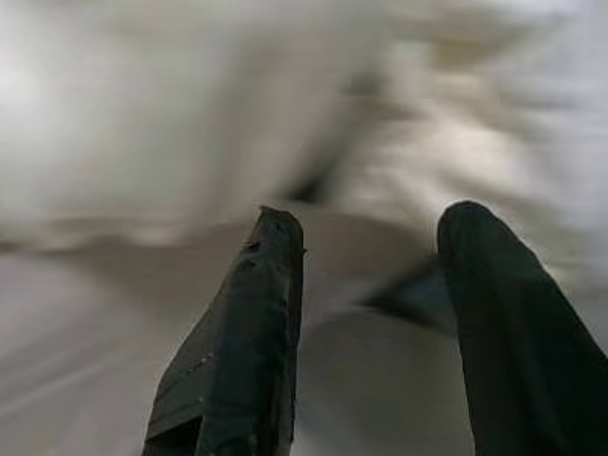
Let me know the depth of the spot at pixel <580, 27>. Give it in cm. 13.4cm.
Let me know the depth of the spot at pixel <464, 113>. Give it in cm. 15.4cm.
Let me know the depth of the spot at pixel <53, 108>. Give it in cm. 12.7cm.
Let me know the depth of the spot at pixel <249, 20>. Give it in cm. 11.3cm.
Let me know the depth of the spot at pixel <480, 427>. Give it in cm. 8.4cm.
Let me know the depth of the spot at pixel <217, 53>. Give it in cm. 11.7cm.
